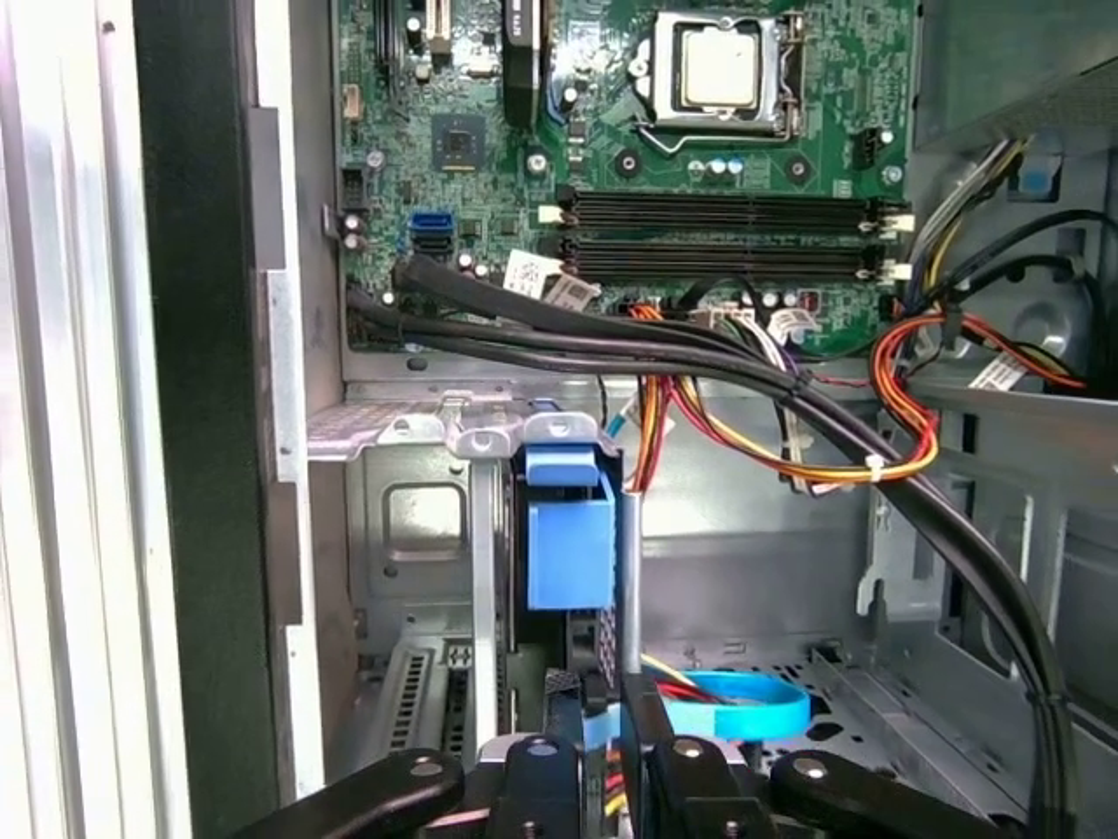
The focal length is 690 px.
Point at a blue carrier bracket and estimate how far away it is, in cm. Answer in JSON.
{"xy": [572, 502], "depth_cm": 16.7}
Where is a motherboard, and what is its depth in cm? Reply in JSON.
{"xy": [626, 152], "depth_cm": 29.5}
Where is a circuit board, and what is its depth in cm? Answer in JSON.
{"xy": [428, 144], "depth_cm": 28.7}
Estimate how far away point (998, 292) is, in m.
0.330
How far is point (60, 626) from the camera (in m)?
0.317
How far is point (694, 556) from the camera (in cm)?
33.9
